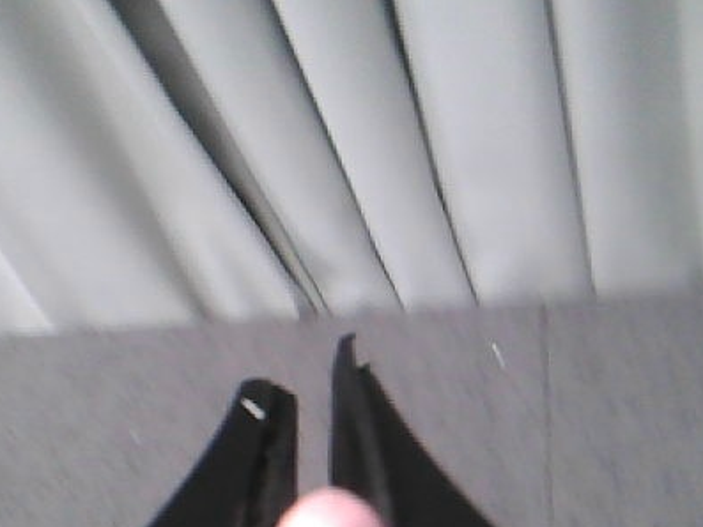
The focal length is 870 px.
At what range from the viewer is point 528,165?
0.49m

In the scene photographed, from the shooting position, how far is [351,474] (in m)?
0.09

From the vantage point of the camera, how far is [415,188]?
51.8cm

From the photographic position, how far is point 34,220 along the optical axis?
0.58 metres

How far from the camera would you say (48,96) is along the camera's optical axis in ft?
1.72

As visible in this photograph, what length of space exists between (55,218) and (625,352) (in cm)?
36.7

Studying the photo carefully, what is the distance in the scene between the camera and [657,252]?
52.4 centimetres

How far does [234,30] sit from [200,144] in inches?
3.03

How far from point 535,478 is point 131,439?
0.24 meters

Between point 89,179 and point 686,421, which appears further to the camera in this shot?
point 89,179

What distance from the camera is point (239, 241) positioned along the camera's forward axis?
558 millimetres

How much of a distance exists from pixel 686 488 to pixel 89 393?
361 mm

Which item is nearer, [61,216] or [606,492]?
[606,492]

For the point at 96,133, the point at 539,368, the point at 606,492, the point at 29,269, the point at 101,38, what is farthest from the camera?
the point at 29,269

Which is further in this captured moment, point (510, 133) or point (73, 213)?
point (73, 213)

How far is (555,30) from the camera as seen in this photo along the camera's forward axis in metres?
0.45

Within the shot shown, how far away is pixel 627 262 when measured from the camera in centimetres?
52.8

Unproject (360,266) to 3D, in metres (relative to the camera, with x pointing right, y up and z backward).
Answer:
(0.006, -0.002, -0.559)

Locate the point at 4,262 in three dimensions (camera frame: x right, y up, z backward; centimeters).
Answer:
(-24.9, 0.0, -61.4)

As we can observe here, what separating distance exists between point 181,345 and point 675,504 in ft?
1.05

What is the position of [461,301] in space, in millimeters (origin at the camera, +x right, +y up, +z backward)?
(69, -24, -563)

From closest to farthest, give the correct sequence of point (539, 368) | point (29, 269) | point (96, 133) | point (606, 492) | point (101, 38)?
point (606, 492) < point (101, 38) < point (539, 368) < point (96, 133) < point (29, 269)

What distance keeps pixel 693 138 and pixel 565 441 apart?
17.9 centimetres
